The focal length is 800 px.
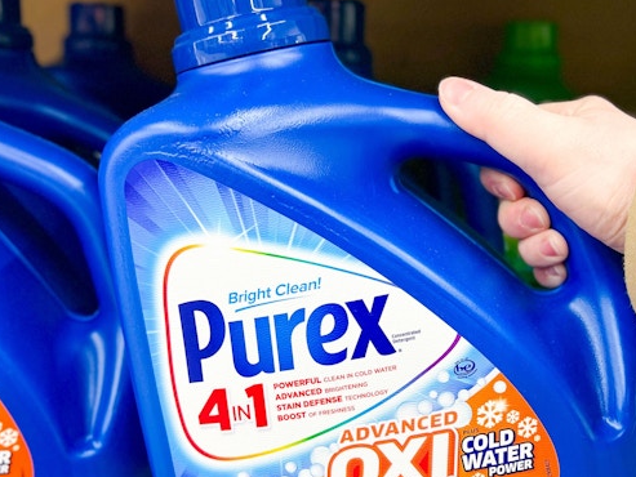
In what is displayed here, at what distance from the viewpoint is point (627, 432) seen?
1.61ft

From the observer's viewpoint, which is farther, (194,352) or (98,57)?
(98,57)

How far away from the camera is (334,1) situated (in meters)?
0.67

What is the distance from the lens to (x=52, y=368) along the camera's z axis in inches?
21.9

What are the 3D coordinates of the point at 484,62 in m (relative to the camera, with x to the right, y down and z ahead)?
(0.20, -0.21, 0.97)

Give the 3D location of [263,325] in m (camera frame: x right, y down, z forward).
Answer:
(-0.03, 0.05, 0.49)

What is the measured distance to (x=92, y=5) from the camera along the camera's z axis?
774 mm

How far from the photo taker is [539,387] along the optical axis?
0.49 meters

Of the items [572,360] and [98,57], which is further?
[98,57]

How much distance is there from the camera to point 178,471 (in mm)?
519

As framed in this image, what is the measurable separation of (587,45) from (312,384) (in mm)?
672

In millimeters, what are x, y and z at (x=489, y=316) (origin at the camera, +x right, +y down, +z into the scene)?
(106, 49, 490)

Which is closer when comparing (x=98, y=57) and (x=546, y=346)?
(x=546, y=346)

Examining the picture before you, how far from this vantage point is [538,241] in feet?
1.73

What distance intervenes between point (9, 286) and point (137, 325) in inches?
4.5

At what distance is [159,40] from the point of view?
96 centimetres

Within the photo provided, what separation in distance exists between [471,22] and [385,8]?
4.1 inches

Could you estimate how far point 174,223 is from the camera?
49 cm

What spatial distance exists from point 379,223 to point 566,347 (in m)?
0.15

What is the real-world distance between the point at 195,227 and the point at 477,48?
0.59 metres
